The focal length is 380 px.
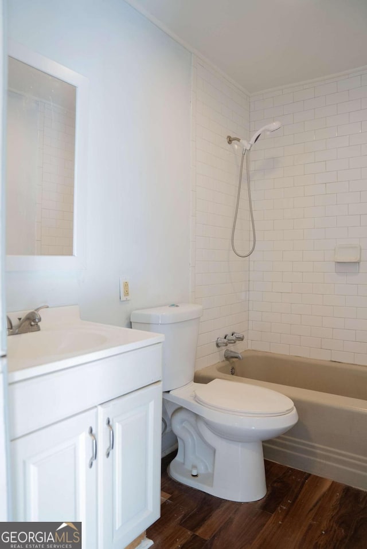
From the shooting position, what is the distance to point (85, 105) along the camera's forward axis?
5.66 feet

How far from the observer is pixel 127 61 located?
1981 millimetres

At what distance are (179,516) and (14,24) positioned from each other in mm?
2170

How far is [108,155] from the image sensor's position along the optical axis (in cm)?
187

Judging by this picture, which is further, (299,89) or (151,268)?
(299,89)

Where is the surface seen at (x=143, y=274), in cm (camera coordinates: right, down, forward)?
(-22, 0, 211)

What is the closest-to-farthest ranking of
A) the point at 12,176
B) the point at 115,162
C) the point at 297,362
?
1. the point at 12,176
2. the point at 115,162
3. the point at 297,362

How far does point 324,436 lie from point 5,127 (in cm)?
207

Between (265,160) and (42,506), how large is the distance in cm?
277

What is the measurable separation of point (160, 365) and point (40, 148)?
1010mm

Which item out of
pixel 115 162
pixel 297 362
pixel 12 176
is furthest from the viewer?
pixel 297 362

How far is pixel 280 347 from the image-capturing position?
9.95 feet

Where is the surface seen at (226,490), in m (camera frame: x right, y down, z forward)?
(0.21, 1.06, 1.88)

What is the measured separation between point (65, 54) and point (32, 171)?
0.56 metres

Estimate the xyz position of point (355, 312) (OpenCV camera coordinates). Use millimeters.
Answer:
(1231, 268, 2725)

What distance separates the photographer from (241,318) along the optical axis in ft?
10.1

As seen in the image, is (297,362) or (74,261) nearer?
(74,261)

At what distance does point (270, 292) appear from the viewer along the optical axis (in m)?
3.09

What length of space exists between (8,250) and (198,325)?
106cm

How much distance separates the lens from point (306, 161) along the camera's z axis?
291 cm

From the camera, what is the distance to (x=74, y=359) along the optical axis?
1.11 metres

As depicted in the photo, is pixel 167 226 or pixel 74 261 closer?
pixel 74 261

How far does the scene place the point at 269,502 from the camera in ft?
6.06
